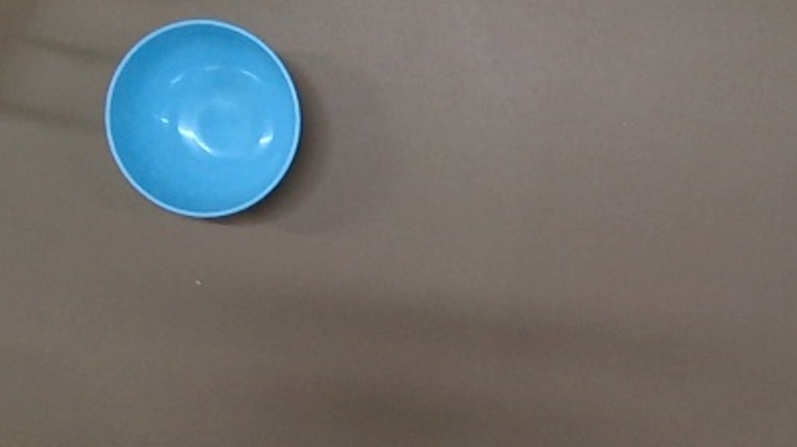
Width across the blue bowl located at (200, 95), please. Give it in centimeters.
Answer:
Edge to edge, the blue bowl located at (200, 95) spans 13.3 cm.
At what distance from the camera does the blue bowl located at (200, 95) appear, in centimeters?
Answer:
Along the camera's viewing axis, the blue bowl located at (200, 95) is 55.3 cm out.
